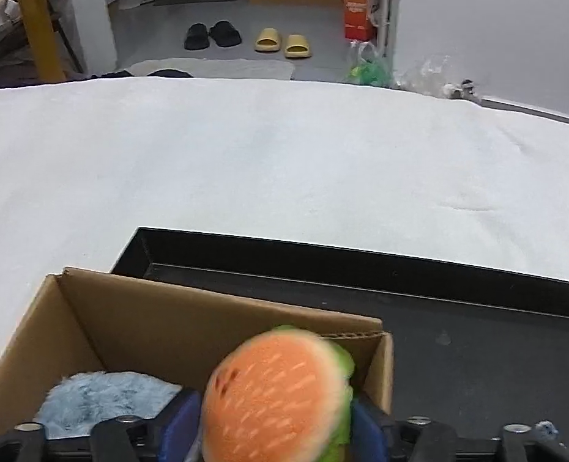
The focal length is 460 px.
- Could you estimate how far the tray seen at (506, 327) is from the camera?
- 278 mm
- In three-dimensional space, how far apart are the spot at (123, 0) and the spot at (375, 54)?
- 2097 mm
- what is the distance from camera to the spot at (533, 382) minus the distance to the burger plush seen at (279, 412)
- 136 mm
- Checking: how far is the spot at (192, 80) from my camera right now?
- 602 mm
- Tell me how far into the scene the spot at (375, 54) sits, measured from the camera.
- 1346 mm
- Of the spot at (44, 237) and the spot at (123, 0), which lies nearer to the camera?
- the spot at (44, 237)
- I'm wondering how far the burger plush seen at (279, 412) is from the tray seen at (506, 327).
- 225 mm
- Camera-to-spot at (276, 269) range?
- 311 mm
